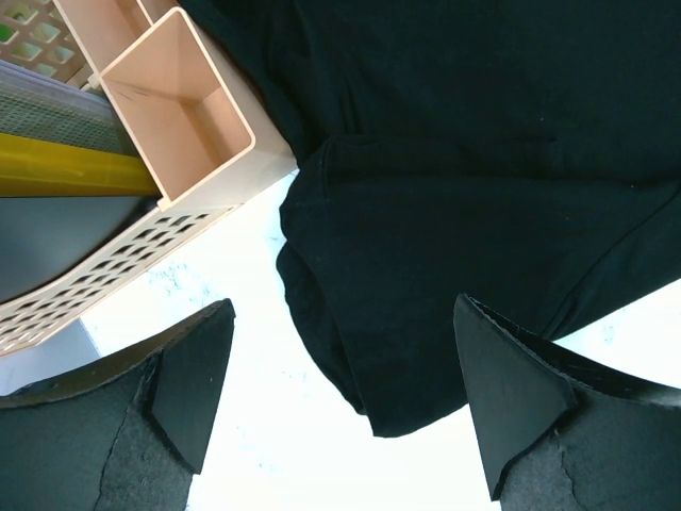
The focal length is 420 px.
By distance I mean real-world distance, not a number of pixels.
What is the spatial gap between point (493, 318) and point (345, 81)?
8.31 inches

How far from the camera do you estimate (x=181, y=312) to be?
0.34 meters

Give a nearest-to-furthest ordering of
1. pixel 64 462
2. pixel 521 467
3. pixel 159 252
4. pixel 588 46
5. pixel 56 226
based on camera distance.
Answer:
pixel 64 462 < pixel 521 467 < pixel 56 226 < pixel 588 46 < pixel 159 252

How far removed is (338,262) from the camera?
0.27 metres

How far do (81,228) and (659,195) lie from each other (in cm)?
32.0

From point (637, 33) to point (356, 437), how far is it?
1.061ft

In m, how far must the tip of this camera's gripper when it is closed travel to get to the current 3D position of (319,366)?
0.17

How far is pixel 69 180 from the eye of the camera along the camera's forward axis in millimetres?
193

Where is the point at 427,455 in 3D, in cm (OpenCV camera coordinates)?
(6.0, 14.7, 30.8)

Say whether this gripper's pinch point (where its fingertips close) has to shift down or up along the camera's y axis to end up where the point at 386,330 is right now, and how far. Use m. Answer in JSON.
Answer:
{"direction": "down", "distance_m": 0.029}

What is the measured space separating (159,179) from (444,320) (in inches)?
7.56

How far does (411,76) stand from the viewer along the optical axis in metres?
0.27

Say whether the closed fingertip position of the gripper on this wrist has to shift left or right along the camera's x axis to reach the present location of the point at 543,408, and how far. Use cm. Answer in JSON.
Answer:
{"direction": "right", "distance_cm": 4.1}

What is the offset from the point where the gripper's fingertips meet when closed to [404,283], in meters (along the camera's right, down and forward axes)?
(0.039, -0.002, 0.118)

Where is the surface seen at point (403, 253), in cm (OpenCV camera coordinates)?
(3.6, -0.2, 26.4)

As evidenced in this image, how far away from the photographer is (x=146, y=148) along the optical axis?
9.17 inches

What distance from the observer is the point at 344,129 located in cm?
26.8

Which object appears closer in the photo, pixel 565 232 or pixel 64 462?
pixel 64 462

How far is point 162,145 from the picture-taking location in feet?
0.81

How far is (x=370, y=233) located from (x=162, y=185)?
0.12 meters

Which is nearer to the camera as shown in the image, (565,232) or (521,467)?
(521,467)

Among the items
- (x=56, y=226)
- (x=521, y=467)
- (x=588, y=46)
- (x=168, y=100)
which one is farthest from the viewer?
(x=168, y=100)

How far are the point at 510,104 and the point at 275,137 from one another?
147 mm

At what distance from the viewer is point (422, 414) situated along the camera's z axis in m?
0.25

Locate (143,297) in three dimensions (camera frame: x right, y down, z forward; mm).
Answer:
(-172, 34, 352)

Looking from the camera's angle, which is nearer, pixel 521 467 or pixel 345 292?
pixel 521 467

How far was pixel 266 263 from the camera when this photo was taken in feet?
1.04
